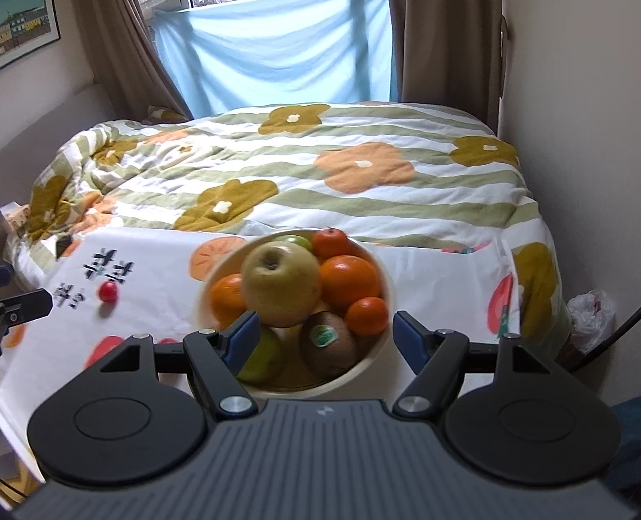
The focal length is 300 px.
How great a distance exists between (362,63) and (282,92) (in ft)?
1.490

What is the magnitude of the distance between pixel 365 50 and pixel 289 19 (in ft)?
1.365

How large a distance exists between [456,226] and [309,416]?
647 millimetres

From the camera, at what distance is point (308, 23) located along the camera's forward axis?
1162 mm

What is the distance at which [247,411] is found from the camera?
0.057 metres

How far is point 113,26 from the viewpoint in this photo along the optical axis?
101.5cm

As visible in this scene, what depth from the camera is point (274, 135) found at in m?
1.061

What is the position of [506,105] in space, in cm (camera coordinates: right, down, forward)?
(81.6, -67.0, 101.9)

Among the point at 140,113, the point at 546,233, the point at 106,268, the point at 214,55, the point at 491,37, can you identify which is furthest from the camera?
the point at 140,113

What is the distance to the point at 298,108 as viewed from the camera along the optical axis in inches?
45.87

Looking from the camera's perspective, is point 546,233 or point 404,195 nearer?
point 546,233

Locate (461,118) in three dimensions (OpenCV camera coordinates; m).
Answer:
(0.567, -0.563, 1.033)

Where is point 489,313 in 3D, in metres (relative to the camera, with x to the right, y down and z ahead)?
(0.174, 0.057, 0.276)

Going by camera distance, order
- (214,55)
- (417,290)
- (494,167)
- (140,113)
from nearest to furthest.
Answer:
(417,290) < (494,167) < (214,55) < (140,113)

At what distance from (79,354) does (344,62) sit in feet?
5.156

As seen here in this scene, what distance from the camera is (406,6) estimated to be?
2.932 feet

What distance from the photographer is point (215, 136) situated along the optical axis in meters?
1.127

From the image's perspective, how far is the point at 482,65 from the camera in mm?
1006

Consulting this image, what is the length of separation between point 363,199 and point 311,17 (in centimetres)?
111.8

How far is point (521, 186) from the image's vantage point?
663 mm

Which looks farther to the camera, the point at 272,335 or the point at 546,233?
the point at 546,233

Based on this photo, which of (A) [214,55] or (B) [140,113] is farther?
(B) [140,113]

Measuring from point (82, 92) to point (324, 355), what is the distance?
1.891m
